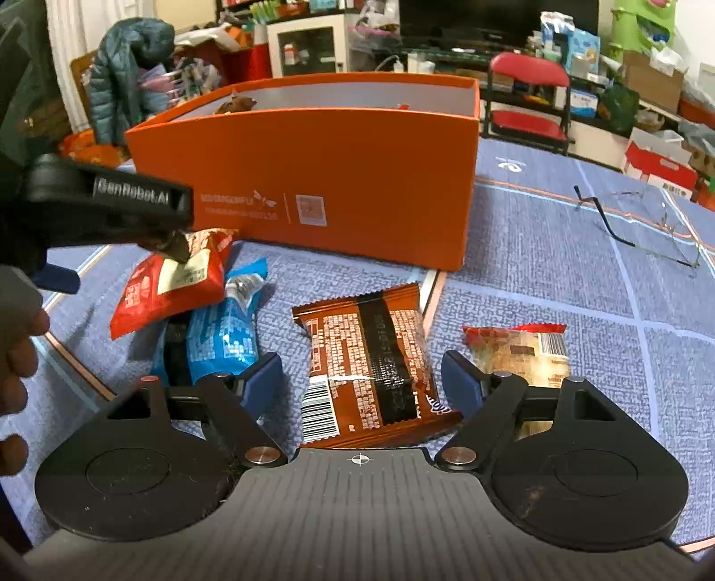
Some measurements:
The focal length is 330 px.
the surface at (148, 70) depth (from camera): 1029 millimeters
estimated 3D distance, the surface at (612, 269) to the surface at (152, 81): 1616 millimeters
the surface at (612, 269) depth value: 212 millimeters
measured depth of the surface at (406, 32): 1374 millimeters
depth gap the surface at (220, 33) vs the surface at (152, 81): 166 millimeters
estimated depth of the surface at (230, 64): 1413 millimeters
